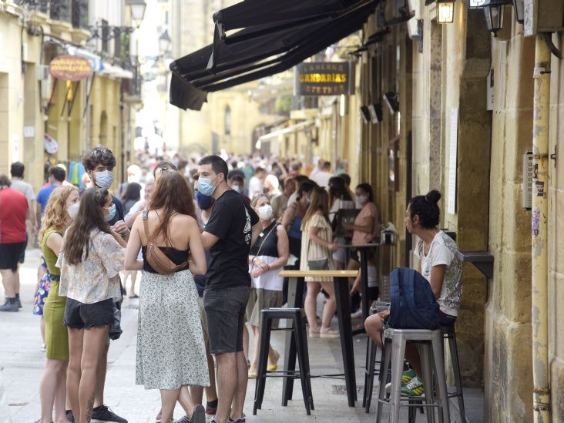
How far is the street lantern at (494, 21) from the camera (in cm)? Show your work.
Endpoints: (489, 4), (495, 35)
True size ≈ 19.3 cm
Size in the image = √((495 - 489)² + (35 - 4)²) = 32 px
Focal length ≈ 2290 px
Depth = focal length · true size / size in the image = 2290 · 19.3 / 32 = 1381.2 cm
